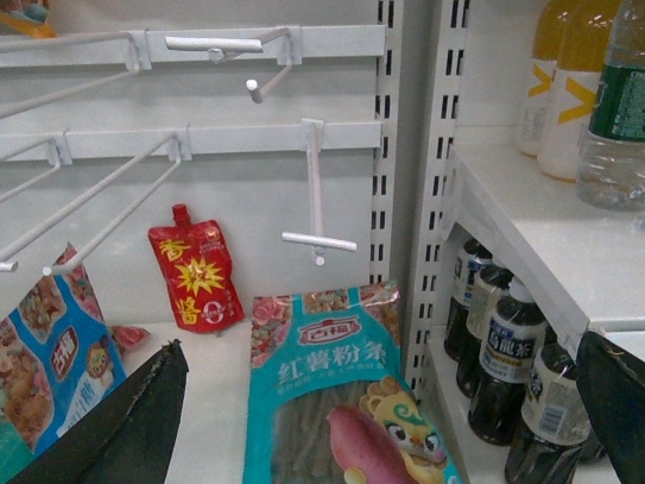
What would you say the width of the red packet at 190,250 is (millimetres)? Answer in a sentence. The physical width of the red packet at 190,250 comes out to 87 mm.
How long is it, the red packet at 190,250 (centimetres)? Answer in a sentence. Taking its longest dimension, the red packet at 190,250 measures about 17.8 cm.
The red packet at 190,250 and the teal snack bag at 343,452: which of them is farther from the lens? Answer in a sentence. Between the red packet at 190,250 and the teal snack bag at 343,452, the one lying at greater depth is the red packet.
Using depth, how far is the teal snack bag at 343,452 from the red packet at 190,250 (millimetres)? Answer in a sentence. The straight-line distance between the teal snack bag at 343,452 and the red packet at 190,250 is 318 mm.
